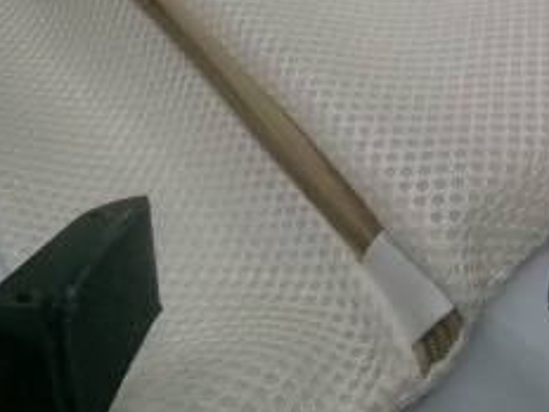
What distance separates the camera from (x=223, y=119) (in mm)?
151

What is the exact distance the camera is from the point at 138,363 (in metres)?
0.101

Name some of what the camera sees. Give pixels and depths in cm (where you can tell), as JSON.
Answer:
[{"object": "mesh bag", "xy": [533, 76]}, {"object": "zip", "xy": [275, 126], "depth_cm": 14.2}]

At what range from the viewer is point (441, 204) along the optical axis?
0.116m

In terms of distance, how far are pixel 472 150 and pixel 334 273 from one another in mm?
46

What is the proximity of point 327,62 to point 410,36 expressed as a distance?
3.1 cm

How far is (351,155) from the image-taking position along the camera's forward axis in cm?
12.8

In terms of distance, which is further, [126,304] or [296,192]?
[296,192]

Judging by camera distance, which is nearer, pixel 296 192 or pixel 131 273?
pixel 131 273

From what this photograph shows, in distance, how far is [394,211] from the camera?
0.117 m

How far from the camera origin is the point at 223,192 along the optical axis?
14.1cm

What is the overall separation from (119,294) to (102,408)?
16mm

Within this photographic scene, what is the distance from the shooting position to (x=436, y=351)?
10.8 centimetres

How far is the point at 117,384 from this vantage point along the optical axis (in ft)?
0.255

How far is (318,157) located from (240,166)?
2.2 centimetres

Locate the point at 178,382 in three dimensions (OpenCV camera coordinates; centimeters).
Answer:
(-1.6, 3.0, 9.1)

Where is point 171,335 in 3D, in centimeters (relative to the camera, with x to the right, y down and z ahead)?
(-2.0, 2.6, 10.4)

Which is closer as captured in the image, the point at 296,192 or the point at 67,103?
the point at 296,192
